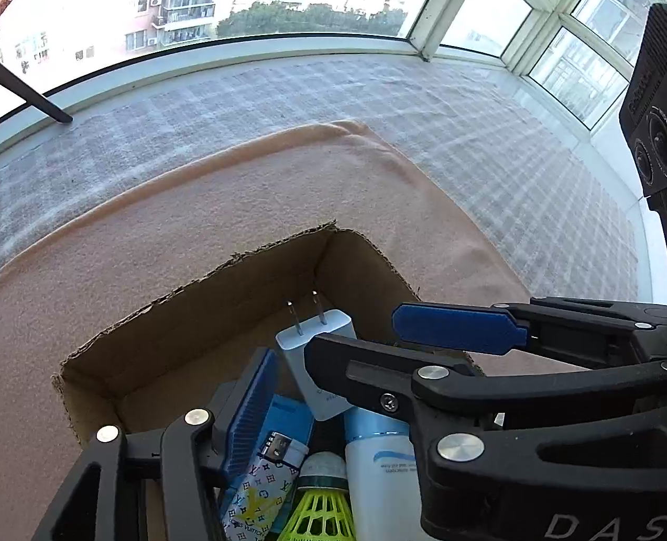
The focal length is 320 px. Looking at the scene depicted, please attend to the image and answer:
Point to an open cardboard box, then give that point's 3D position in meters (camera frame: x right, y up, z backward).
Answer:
(223,320), at (-0.063, -0.028, -0.175)

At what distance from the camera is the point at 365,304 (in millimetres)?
197

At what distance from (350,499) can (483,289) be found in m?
0.225

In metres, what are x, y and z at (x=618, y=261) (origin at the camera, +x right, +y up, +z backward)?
(0.564, 0.015, -0.461)

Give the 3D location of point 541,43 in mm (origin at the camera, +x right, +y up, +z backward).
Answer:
(904, 1011, -941)

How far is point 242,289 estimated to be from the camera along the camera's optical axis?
0.167m

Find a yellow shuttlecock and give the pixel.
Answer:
[318, 534]

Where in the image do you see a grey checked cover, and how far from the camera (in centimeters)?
(296, 105), 36.7 centimeters

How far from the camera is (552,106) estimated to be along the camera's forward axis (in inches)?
39.57

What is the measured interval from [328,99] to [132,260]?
328 millimetres

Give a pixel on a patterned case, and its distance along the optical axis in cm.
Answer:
[255,504], 13.0 cm

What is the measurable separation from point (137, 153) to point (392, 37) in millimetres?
652

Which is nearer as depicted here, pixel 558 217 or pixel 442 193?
pixel 442 193

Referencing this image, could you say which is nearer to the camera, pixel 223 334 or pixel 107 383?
pixel 107 383

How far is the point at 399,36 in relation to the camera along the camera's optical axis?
62.5 centimetres

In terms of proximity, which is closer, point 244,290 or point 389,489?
point 389,489

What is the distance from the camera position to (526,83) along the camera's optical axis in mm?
1060

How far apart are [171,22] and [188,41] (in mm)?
45

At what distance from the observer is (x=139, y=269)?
202 mm

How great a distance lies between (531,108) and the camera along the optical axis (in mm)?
795

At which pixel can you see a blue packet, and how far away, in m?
(292, 415), 0.172 m

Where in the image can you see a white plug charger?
(315,331)

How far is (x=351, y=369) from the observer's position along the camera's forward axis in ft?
0.308
